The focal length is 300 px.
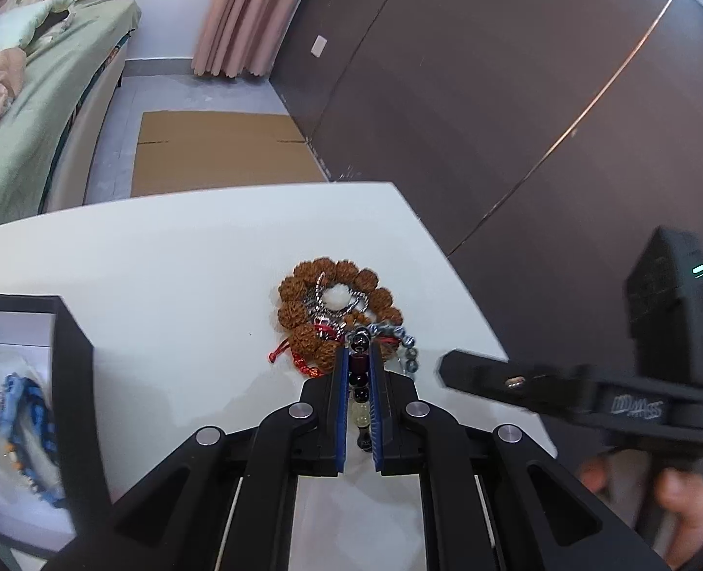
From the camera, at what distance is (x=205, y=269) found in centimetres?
18.8

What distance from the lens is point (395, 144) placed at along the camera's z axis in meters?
0.78

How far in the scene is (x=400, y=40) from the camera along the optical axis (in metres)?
0.66

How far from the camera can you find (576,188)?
434 mm

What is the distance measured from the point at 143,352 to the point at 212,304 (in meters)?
0.06

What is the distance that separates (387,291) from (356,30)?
1.07 meters

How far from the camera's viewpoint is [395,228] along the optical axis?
0.30 metres

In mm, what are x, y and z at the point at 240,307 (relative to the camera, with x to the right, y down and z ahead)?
(-73, 15, 187)

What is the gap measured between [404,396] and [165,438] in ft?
0.43

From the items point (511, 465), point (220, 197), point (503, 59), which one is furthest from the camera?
point (503, 59)

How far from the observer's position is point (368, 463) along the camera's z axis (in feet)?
0.54

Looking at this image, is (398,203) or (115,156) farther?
(115,156)

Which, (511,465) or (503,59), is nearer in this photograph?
(511,465)

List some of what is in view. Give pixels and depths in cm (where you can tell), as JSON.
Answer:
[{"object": "blue bracelet", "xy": [24, 403]}, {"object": "bead strand", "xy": [359, 379]}, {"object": "table", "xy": [170, 277], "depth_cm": 17.3}, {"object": "black box", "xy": [70, 355]}]

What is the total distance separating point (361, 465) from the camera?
6.39 inches

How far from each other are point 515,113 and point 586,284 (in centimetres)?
38.4

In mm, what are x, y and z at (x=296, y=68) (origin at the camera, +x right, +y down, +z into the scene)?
(-263, -1014, 1118)

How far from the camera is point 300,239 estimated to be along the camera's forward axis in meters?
0.24
